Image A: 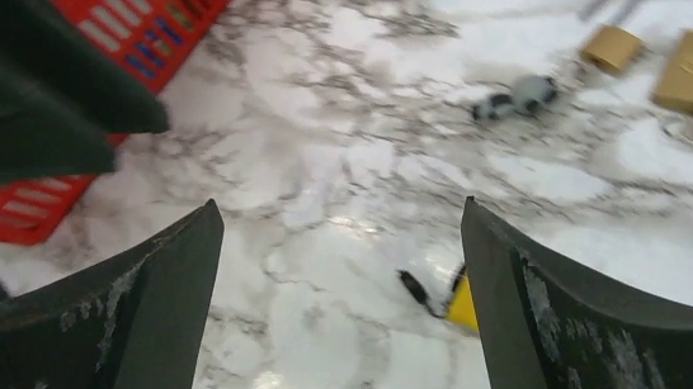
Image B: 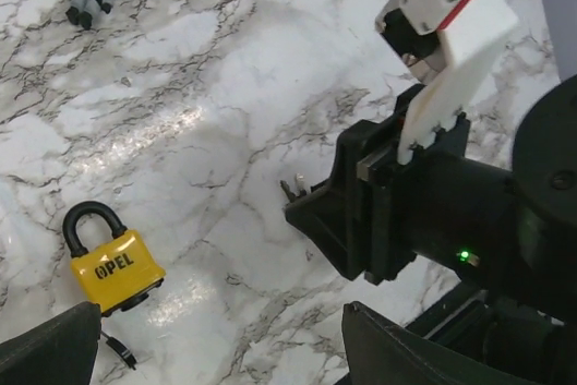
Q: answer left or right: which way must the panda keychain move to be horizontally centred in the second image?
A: Right.
